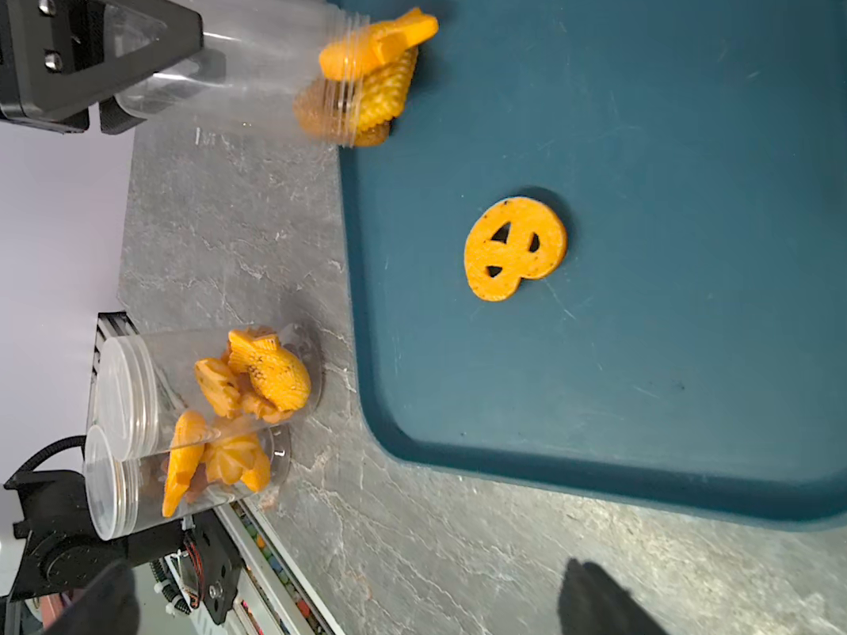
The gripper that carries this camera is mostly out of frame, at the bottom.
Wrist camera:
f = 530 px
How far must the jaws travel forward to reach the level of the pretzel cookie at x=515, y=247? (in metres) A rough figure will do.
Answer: 0.15 m.
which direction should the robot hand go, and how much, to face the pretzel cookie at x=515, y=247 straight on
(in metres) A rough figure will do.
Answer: 0.07 m to the right, 0.00 m up.
